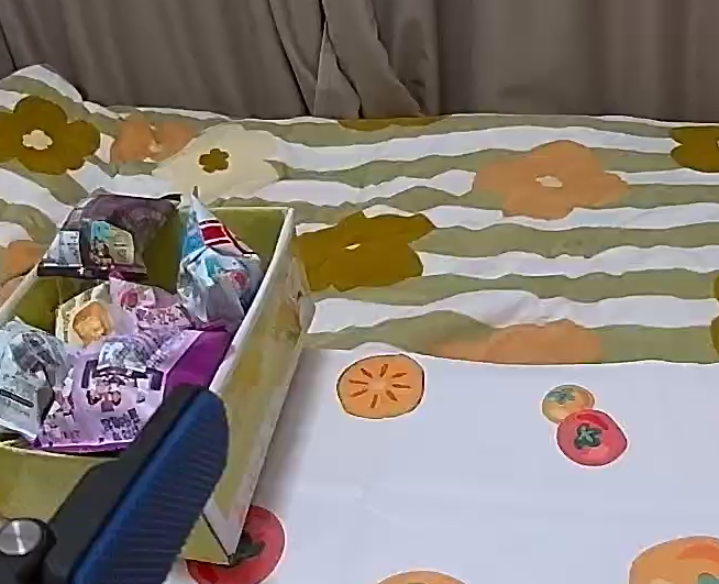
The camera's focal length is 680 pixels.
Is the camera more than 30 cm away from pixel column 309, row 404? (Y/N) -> Y
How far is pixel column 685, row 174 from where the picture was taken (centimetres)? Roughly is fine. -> Close to 112 cm.
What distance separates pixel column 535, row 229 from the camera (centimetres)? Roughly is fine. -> I'd estimate 106 cm.
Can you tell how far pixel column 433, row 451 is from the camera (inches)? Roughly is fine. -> 20 in or so.
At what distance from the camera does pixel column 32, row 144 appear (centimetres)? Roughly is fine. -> Around 129 cm.
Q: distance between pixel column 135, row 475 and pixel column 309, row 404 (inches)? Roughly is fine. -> About 19 in, straight-line.
